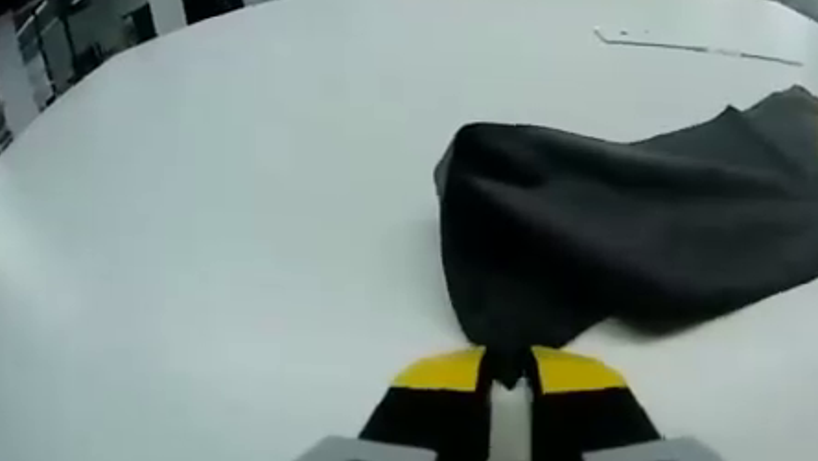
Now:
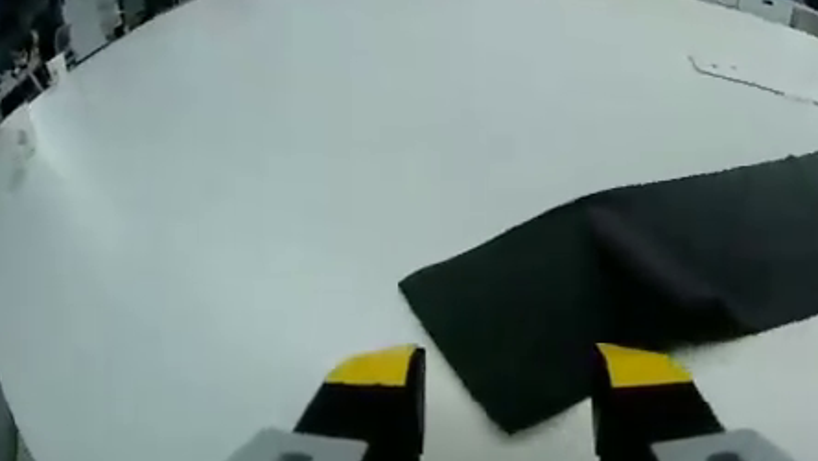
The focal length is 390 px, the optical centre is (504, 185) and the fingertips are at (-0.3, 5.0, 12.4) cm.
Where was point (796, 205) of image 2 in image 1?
[747, 165]
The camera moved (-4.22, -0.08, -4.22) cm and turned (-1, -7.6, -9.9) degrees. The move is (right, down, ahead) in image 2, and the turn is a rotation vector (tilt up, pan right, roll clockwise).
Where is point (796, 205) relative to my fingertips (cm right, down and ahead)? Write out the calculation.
Same point in image 1: (747, 165)
Lens distortion: too large to triangulate
Depth ≈ 22.7 cm
Right of the camera ≈ 21.5 cm
Down from the camera ≈ 1.5 cm
From the fingertips = (right, down, depth) - fingertips = (21.5, 1.5, 22.7) - (-0.3, 5.0, 12.4) = (21.8, -3.5, 10.3) cm
Between the fingers? no
